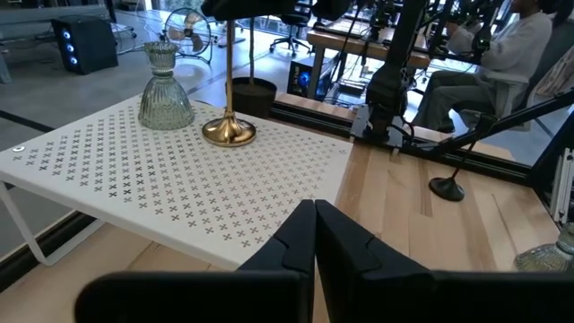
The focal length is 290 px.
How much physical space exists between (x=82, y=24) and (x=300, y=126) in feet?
10.993

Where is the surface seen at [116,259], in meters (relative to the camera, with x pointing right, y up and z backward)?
(-0.226, -0.125, -0.378)

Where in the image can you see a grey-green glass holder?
(165, 90)

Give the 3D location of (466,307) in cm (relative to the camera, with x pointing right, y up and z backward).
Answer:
(2.2, -1.8, -3.6)

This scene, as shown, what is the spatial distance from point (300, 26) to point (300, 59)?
87.05 inches

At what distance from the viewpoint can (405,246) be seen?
1.520ft

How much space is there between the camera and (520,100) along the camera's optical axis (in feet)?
6.485

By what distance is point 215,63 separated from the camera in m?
4.021

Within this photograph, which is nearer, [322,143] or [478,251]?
[322,143]

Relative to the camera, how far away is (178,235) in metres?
0.227

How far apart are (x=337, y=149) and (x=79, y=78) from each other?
11.827 feet

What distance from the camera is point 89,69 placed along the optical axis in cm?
315.4

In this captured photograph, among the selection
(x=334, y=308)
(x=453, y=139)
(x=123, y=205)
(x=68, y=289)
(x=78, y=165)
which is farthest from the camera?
(x=453, y=139)

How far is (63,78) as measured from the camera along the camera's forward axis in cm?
298.1

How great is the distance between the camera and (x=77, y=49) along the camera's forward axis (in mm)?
2992

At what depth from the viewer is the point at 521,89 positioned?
1.916 meters

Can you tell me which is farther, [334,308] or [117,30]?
[117,30]

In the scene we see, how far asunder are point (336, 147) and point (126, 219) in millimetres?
249
